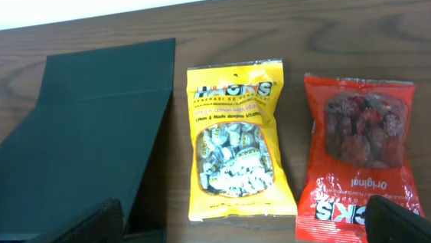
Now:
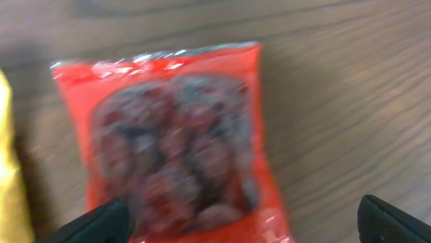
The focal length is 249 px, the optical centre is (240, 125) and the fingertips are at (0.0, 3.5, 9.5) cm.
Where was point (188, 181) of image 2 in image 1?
[367, 144]
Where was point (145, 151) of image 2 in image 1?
[347, 125]
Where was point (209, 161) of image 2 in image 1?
[378, 138]
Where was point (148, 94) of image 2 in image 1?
[352, 98]
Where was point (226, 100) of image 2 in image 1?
[393, 111]
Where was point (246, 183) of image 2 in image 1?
[395, 155]
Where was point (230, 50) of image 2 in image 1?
[399, 85]
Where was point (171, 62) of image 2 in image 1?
[366, 85]
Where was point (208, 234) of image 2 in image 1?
[373, 170]
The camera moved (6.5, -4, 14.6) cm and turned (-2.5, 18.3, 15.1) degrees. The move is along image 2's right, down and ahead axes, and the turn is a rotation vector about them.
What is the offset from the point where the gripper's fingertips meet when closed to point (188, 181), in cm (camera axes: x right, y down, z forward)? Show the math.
In image 1: (367, 144)
Lens distortion: small
Without the rotation = (367, 144) rotated by (2.5, -18.3, -15.1) degrees = (278, 111)
Shift in x = 278 - 188 = 90 px
Pixels from centre = 278 - 240 = 38 px
Depth = (focal length · move right - pixels from centre · move ahead) / shift = (249 · 6.5 - 38 · 14.6) / 90 = (1618.5 - 554.8) / 90 = 1063.7 / 90 = 11.8 cm
Right of the camera = (x - centre x) · depth / focal length = (188 - 240) · 11.8 / 249 = -2.5 cm
Down from the camera = (y - centre y) · depth / focal length = (181 - 125) · 11.8 / 249 = 2.7 cm
From the fingertips = (right, down, depth) - fingertips = (-2.5, 2.7, 11.8) - (0.0, 3.5, 9.5) = (-2.5, -0.8, 2.3) cm
Is that point where the fingertips would close? no
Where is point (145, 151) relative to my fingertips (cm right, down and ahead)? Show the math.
In image 1: (347, 125)
Lens distortion: small
Without the rotation = (347, 125) rotated by (2.5, -18.3, -15.1) degrees = (258, 99)
Shift in x = 258 - 145 = 113 px
Pixels from centre = 258 - 240 = 18 px
Depth = (focal length · move right - pixels from centre · move ahead) / shift = (249 · 6.5 - 18 · 14.6) / 113 = (1618.5 - 262.8) / 113 = 1355.7 / 113 = 12.0 cm
Right of the camera = (x - centre x) · depth / focal length = (145 - 240) · 12.0 / 249 = -4.6 cm
Down from the camera = (y - centre y) · depth / focal length = (151 - 125) · 12.0 / 249 = 1.3 cm
From the fingertips = (right, down, depth) - fingertips = (-4.6, 1.3, 12.0) - (0.0, 3.5, 9.5) = (-4.6, -2.2, 2.5) cm
Is that point where the fingertips would close? no
